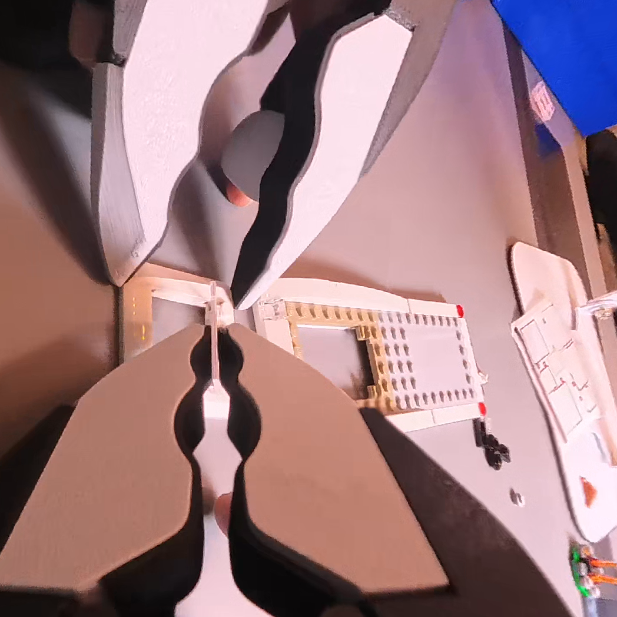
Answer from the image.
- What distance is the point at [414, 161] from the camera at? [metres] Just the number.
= 0.323
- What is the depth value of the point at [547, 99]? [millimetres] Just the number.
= 615
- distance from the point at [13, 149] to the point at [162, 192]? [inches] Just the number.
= 1.8
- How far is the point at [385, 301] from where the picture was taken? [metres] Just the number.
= 0.233
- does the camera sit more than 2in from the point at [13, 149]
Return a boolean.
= True
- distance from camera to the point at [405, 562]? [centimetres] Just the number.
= 6.7
